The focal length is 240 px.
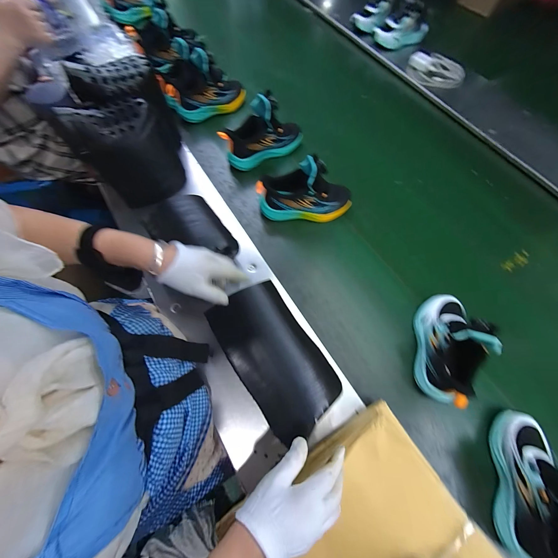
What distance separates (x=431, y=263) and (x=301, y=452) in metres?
0.483

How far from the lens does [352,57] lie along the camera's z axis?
0.885 meters

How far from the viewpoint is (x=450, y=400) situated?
1.370ft

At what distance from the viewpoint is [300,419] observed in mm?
347

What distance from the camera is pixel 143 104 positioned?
449mm

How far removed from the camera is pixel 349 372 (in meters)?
0.451

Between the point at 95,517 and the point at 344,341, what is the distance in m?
0.405

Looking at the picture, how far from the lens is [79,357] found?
0.663ft

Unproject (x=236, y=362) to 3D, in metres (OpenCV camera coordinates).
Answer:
(-0.068, 0.134, 0.382)

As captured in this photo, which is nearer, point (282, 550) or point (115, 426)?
point (115, 426)

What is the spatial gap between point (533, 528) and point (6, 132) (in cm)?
139.4

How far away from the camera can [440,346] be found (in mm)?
417

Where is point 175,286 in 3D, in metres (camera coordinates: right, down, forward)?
(-0.143, 0.011, 0.331)

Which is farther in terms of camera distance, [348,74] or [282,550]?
[348,74]

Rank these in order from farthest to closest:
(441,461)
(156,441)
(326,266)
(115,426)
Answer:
(326,266)
(441,461)
(156,441)
(115,426)

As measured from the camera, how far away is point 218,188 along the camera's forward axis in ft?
2.041

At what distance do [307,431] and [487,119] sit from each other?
97.1 cm

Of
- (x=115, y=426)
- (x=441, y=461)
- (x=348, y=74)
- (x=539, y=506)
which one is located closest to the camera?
(x=115, y=426)

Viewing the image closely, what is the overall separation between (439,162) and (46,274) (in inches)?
34.58

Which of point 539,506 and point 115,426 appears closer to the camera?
point 115,426

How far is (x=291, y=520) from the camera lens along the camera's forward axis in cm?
24.8

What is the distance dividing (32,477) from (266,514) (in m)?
0.215

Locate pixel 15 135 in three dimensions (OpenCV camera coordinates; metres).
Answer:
(-0.745, -0.407, 0.678)
